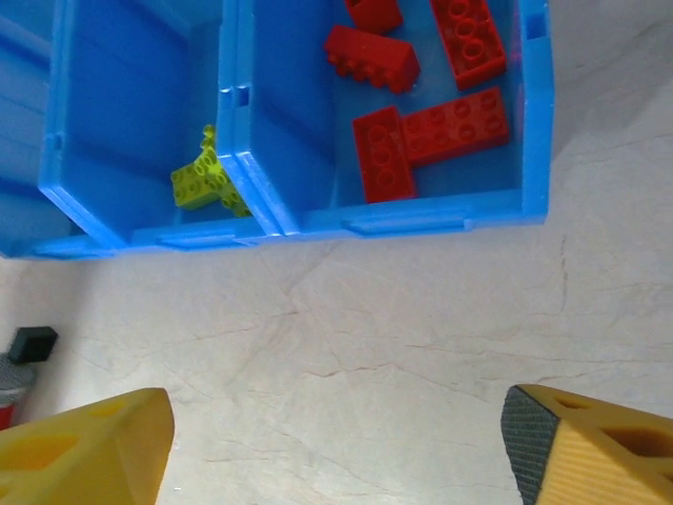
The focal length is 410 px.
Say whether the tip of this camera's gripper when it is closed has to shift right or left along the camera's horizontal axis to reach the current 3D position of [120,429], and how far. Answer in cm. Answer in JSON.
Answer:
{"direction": "left", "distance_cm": 3.9}

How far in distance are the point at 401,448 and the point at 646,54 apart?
0.289m

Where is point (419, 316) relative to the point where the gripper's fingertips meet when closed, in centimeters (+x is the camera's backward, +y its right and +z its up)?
(-18.8, 5.8, -0.7)

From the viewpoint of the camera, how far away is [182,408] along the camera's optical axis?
13.83 inches

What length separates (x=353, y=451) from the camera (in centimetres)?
28.8

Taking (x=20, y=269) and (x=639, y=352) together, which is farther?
(x=20, y=269)

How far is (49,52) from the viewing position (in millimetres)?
419

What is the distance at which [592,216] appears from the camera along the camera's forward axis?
9.71 inches

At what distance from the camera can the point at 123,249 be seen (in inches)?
12.74

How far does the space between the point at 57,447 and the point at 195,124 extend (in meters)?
0.352

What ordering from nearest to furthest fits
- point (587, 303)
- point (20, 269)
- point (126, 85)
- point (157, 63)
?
point (587, 303), point (126, 85), point (157, 63), point (20, 269)

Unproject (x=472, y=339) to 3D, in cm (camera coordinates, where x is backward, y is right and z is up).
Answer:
(-26.6, 9.1, -5.5)

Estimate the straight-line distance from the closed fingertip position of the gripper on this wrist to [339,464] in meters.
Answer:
0.229

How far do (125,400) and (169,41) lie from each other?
0.382 metres

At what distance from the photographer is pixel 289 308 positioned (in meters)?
0.321

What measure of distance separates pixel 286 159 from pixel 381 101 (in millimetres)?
104

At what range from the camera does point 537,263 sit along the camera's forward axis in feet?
0.839

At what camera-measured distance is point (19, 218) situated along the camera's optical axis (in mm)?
386

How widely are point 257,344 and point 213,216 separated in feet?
0.377

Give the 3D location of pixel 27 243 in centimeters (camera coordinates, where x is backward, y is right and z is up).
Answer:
(-37.5, -27.9, 0.9)

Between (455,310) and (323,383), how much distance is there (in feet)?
0.360

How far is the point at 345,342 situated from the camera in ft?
0.984

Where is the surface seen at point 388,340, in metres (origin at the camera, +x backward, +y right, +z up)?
(-0.288, 0.040, -0.060)

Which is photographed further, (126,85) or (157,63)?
(157,63)

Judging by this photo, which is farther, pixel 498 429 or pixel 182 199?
pixel 182 199

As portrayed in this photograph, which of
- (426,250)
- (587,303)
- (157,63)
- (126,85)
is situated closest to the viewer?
(587,303)

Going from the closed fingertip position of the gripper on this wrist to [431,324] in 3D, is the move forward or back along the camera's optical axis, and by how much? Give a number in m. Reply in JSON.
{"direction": "forward", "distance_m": 0.184}
